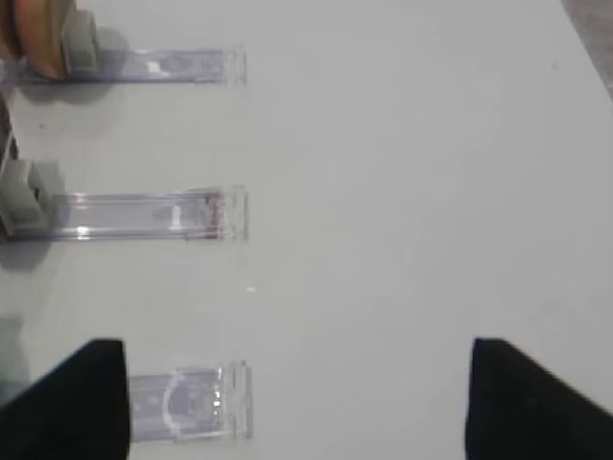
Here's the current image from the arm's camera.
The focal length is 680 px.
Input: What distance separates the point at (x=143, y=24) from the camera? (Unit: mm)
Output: 542 millimetres
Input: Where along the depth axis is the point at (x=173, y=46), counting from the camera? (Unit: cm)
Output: 52.6 centimetres
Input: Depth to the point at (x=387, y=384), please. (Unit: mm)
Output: 354 millimetres
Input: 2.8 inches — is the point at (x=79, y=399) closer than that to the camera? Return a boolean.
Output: false
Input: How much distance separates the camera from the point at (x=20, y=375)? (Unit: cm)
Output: 34.7 centimetres
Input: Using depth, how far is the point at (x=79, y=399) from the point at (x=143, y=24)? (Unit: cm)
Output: 49.4 centimetres
